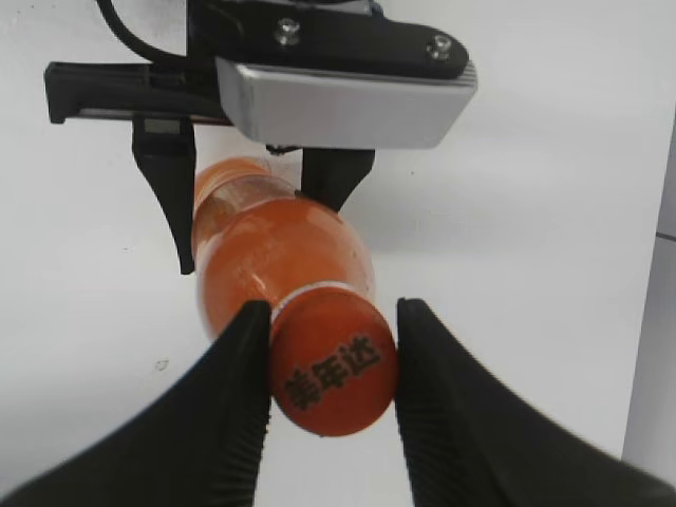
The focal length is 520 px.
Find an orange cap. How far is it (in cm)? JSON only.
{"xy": [334, 369], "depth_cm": 10.8}
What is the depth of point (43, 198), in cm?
31.2
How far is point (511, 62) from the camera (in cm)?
37.4
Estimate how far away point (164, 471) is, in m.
0.06
